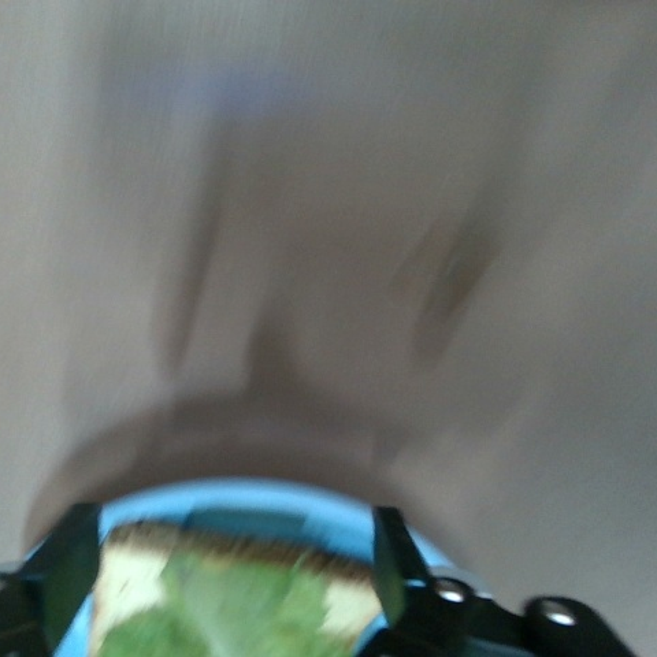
**Would the centre of the photo get closer to the blurred bread seen at (129, 582) if the blurred bread seen at (129, 582) were nudged slightly rightward?
a: yes
b: no**
a

**Which way should the gripper drift, right or left, to steer clear of the blurred bread seen at (129, 582)?
a: left
b: right**
b

